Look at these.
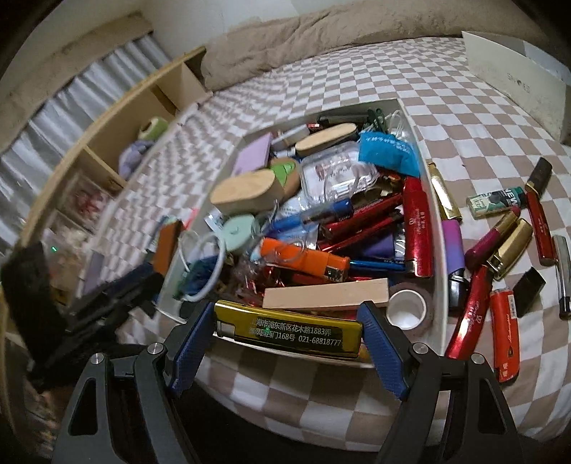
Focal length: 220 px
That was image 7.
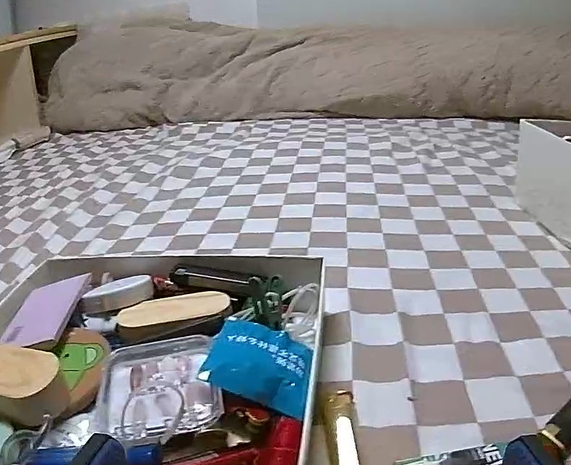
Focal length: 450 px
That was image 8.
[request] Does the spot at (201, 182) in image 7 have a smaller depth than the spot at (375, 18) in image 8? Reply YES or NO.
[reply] YES.
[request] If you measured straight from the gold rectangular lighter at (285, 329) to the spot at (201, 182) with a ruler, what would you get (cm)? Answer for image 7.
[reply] 41.0
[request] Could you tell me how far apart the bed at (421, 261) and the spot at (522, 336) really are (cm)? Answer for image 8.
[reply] 13.5
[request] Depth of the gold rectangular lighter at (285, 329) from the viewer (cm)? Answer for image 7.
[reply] 9.7
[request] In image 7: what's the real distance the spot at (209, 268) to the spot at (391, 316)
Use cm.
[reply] 18.4
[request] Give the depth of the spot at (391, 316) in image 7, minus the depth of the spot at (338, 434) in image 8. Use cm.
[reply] -10.2
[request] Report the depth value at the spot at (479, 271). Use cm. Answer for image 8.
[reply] 39.7
